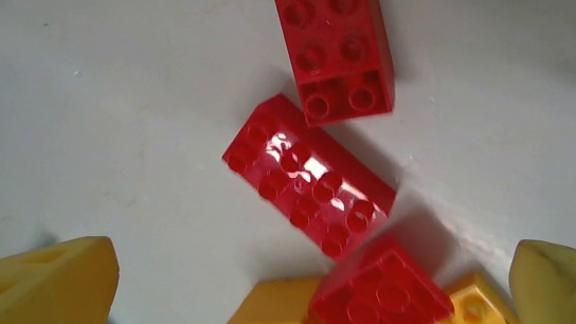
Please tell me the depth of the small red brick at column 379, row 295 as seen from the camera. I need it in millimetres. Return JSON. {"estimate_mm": 156}
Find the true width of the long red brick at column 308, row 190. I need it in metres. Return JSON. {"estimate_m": 0.035}
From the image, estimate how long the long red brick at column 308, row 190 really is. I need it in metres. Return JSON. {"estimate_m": 0.061}
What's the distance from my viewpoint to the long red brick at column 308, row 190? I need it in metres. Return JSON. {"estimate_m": 0.157}
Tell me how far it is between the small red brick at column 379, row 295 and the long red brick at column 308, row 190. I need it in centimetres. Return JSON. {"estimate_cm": 4.8}
